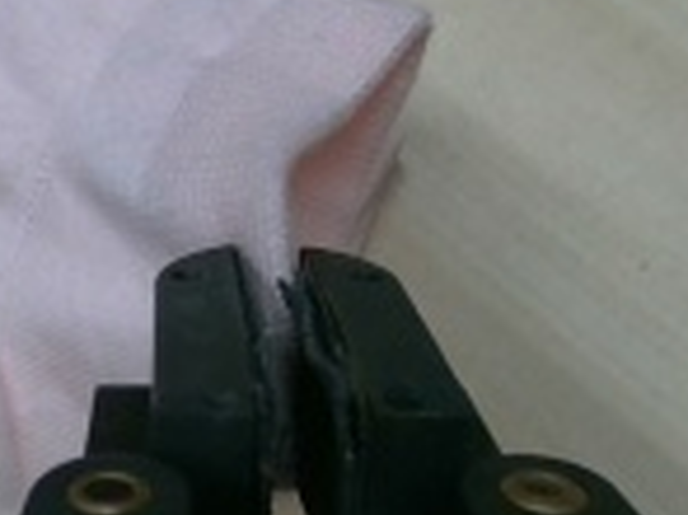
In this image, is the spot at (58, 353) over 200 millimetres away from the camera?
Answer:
Nope
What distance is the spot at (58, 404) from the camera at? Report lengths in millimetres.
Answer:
102
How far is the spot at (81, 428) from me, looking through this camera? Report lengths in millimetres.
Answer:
100
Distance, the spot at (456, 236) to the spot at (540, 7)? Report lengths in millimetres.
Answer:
48
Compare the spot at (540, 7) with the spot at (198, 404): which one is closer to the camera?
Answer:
spot at (198, 404)
